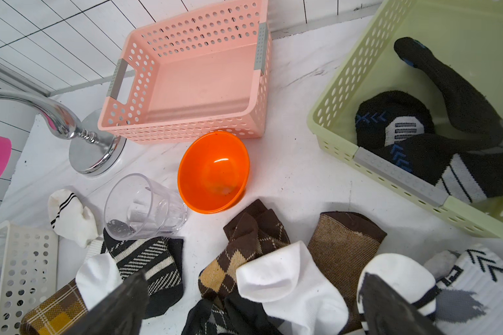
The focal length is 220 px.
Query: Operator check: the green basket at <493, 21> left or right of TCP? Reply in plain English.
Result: I'm going with right.
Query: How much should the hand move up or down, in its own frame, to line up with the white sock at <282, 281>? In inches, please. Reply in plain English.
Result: Shift 4.9 in down.
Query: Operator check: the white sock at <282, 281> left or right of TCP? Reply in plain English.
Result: I'm going with right.
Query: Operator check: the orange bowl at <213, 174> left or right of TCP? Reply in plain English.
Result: I'm going with left.
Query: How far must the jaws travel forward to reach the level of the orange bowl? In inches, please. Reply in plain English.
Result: 9.4 in more.
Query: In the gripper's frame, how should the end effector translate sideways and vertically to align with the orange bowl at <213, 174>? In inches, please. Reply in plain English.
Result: Go 2.6 in left and 3.2 in down.
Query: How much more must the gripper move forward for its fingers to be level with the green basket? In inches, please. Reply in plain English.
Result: 10.9 in more.
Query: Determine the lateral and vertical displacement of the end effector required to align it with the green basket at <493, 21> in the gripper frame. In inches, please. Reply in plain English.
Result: It's 12.5 in right and 4.5 in up.
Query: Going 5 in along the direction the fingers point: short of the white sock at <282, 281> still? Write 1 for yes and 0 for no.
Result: 0
